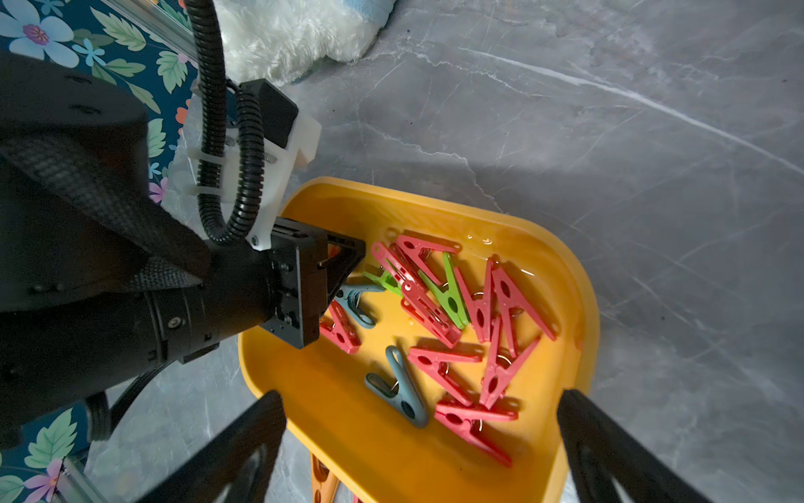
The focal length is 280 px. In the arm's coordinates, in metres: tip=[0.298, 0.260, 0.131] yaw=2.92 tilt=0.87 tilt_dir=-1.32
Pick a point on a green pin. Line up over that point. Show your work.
Green pin: at (450, 299)
Where the gripper would land: (492, 370)
Offset right in the picture: about -0.029 m
Offset up in the picture: about 0.045 m
Picture right, in the arm's axes = (cos(yaw), sin(yaw)) = (cos(2.92), sin(2.92)) = (-0.976, 0.220)
Picture up, in the arm's axes = (-sin(yaw), cos(yaw)) = (-0.220, -0.976)
Move = offset right * picture right + offset up * picture up = -0.029 * (-0.976, 0.220) + 0.045 * (-0.220, -0.976) = (0.018, -0.050) m
Goal = tip + move = (0.298, 0.260) + (0.018, -0.050) = (0.316, 0.210) m
Length of the move = sqrt(0.018^2 + (-0.050)^2) = 0.053 m
Already lined up (within 0.02 m)? 0.053 >= 0.02, so no
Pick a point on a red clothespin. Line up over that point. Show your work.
Red clothespin: at (431, 360)
Where the gripper would land: (492, 370)
Offset right in the picture: about -0.043 m
Offset up in the picture: about 0.004 m
Picture right, in the arm's axes = (cos(yaw), sin(yaw)) = (cos(2.92), sin(2.92)) = (-0.976, 0.220)
Picture up, in the arm's axes = (-sin(yaw), cos(yaw)) = (-0.220, -0.976)
Move = offset right * picture right + offset up * picture up = -0.043 * (-0.976, 0.220) + 0.004 * (-0.220, -0.976) = (0.041, -0.013) m
Goal = tip + move = (0.298, 0.260) + (0.041, -0.013) = (0.339, 0.247) m
Length of the move = sqrt(0.041^2 + (-0.013)^2) = 0.043 m
Already lined up (within 0.02 m)? 0.043 >= 0.02, so no
